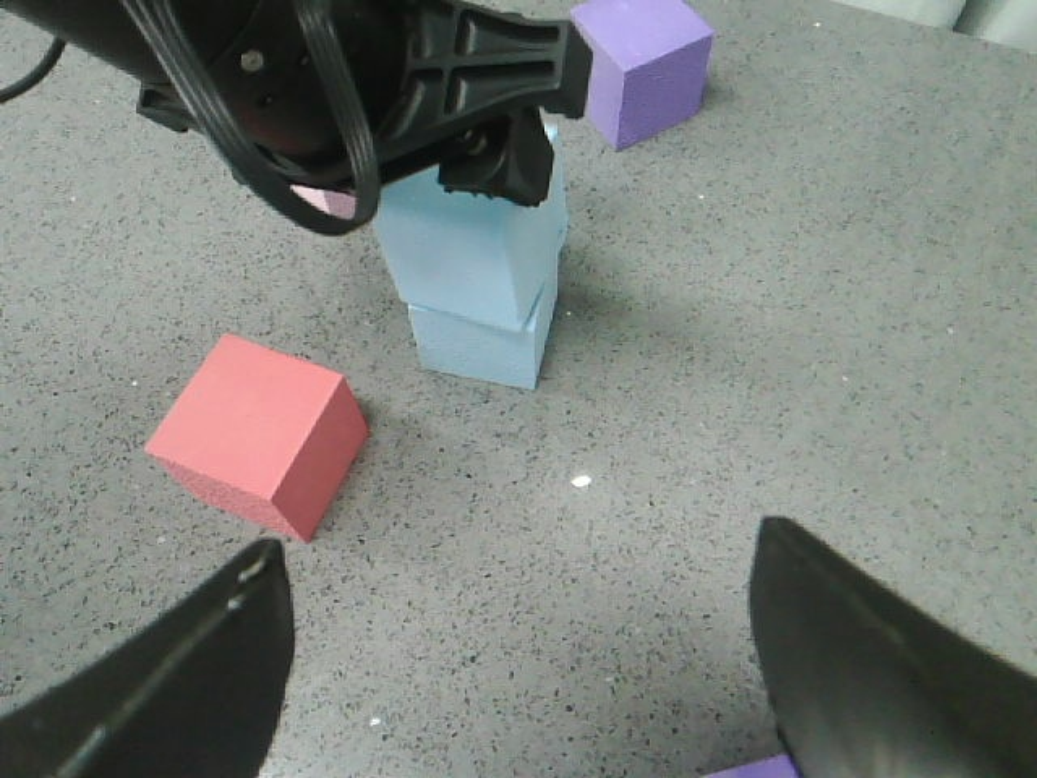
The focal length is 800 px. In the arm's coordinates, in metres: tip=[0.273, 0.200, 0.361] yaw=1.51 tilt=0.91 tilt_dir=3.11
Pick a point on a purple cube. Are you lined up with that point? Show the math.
Purple cube: at (650, 44)
Going straight down, the gripper lands at: (558, 767)
Error right in the picture ≈ 0.066 m
Error up in the picture ≈ 0.348 m
Picture right, in the arm's axes = (cos(yaw), sin(yaw)) = (cos(1.51), sin(1.51)) = (0.061, 0.998)
Picture up, in the arm's axes = (-sin(yaw), cos(yaw)) = (-0.998, 0.061)
Move = error right · picture right + error up · picture up = 0.066 · (0.061, 0.998) + 0.348 · (-0.998, 0.061) = (-0.343, 0.087) m
Goal = tip + move = (0.273, 0.200) + (-0.343, 0.087) = (-0.070, 0.287) m
Length of the move = √((-0.343)² + 0.087²) = 0.354 m
Lined up (within 0.02 m)? 0.354 ≥ 0.02, so no
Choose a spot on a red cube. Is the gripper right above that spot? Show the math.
Red cube: at (264, 433)
Going straight down, the gripper lands at: (558, 767)
Error right in the picture ≈ -0.116 m
Error up in the picture ≈ 0.120 m
Picture right, in the arm's axes = (cos(yaw), sin(yaw)) = (cos(1.51), sin(1.51)) = (0.061, 0.998)
Picture up, in the arm's axes = (-sin(yaw), cos(yaw)) = (-0.998, 0.061)
Move = error right · picture right + error up · picture up = -0.116 · (0.061, 0.998) + 0.120 · (-0.998, 0.061) = (-0.127, -0.108) m
Goal = tip + move = (0.273, 0.200) + (-0.127, -0.108) = (0.146, 0.092) m
Length of the move = √((-0.127)² + (-0.108)²) = 0.167 m
Lined up (within 0.02 m)? 0.167 ≥ 0.02, so no
